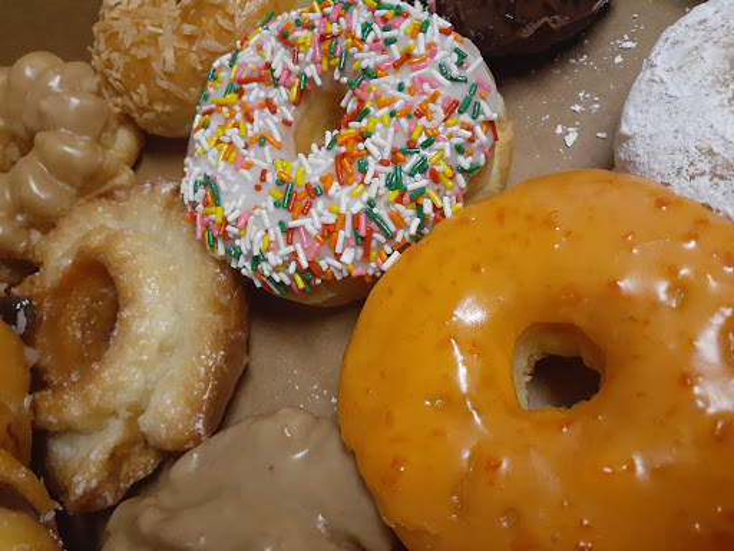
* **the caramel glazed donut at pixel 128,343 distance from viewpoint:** 311 millimetres
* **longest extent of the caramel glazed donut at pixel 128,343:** 88 millimetres
